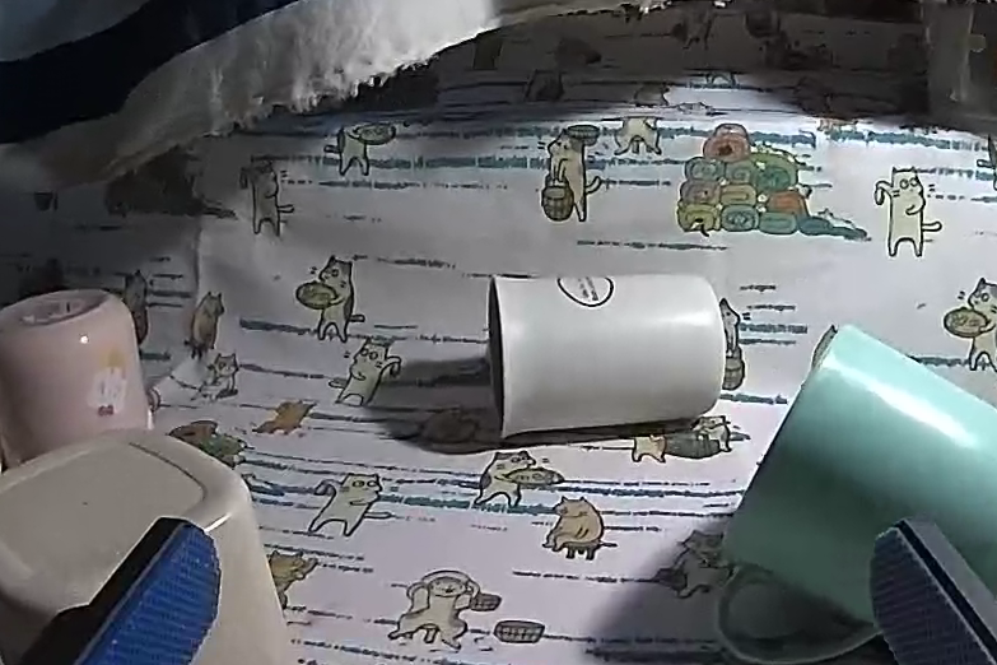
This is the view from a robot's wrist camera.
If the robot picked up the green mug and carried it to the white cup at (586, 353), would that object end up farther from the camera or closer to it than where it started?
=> Farther.
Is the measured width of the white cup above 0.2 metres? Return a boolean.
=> False
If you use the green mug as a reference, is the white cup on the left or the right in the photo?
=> Left.
